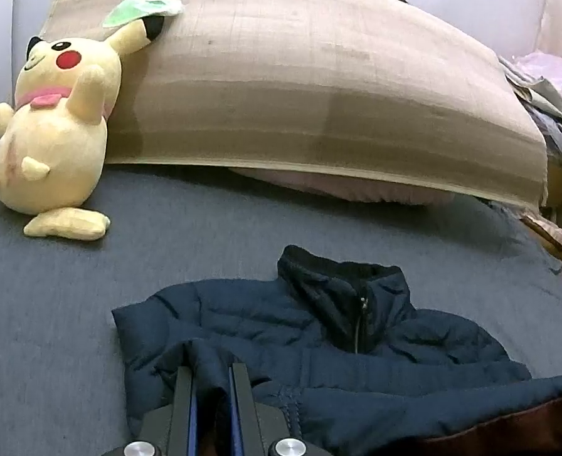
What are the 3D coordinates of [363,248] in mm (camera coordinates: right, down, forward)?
(141, 32, 646)

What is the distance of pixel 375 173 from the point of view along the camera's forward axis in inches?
27.78

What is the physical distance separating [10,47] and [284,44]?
1541 millimetres

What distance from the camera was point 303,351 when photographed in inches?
14.15

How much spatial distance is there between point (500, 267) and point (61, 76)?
91.5 cm

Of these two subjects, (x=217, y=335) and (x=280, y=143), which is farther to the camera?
(x=280, y=143)

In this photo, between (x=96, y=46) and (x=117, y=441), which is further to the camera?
(x=96, y=46)

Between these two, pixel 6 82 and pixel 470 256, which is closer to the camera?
pixel 470 256

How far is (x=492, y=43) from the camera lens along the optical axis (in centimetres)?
177.9

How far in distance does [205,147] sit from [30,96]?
12.28 inches

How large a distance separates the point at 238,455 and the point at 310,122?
2.076 ft

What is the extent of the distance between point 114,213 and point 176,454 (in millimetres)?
519

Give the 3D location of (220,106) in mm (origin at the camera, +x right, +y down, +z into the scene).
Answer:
(-97, -210, 633)

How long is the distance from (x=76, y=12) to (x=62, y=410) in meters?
0.751

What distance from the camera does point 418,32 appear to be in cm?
76.0

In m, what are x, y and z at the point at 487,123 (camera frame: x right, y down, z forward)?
(0.425, -0.221, 0.684)

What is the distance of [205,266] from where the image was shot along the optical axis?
1.594ft

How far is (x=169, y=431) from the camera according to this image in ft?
0.252

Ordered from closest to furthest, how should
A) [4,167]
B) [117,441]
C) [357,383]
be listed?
1. [117,441]
2. [357,383]
3. [4,167]

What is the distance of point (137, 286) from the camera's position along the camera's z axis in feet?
1.372

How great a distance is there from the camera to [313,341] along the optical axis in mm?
397

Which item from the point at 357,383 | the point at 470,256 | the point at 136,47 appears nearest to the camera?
the point at 357,383

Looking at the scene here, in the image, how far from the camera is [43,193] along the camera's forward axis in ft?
1.440
